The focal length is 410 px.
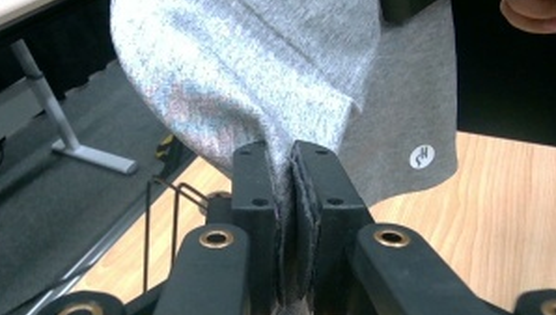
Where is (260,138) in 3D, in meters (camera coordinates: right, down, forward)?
(-0.006, -0.006, 0.126)

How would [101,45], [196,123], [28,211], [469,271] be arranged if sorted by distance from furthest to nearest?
1. [101,45]
2. [28,211]
3. [469,271]
4. [196,123]

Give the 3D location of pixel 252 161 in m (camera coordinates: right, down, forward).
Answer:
(-0.007, 0.001, 0.107)

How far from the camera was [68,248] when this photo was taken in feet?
4.480

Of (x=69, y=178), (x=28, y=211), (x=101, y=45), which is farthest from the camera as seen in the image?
(x=101, y=45)

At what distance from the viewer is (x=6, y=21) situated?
0.991 metres

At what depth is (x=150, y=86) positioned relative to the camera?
0.132 m

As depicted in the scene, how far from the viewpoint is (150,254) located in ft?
1.542

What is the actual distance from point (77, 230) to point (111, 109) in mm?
887

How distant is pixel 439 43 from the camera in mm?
219

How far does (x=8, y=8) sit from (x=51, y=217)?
30.92 inches

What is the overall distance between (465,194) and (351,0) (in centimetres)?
39.3

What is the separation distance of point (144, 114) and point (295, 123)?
203.3cm

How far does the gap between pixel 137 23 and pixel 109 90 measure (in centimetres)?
238.0

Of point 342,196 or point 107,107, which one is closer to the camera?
point 342,196

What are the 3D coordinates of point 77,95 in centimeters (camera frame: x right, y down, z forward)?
(-116.3, -35.7, 229.2)

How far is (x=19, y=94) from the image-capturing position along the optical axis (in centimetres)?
154.9

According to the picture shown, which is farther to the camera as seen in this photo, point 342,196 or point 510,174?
point 510,174

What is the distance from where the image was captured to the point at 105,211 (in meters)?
1.497

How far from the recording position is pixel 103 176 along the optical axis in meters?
1.666

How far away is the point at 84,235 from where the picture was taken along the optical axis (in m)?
1.407

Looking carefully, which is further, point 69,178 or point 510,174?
point 69,178

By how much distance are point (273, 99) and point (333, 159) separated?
4.2 cm
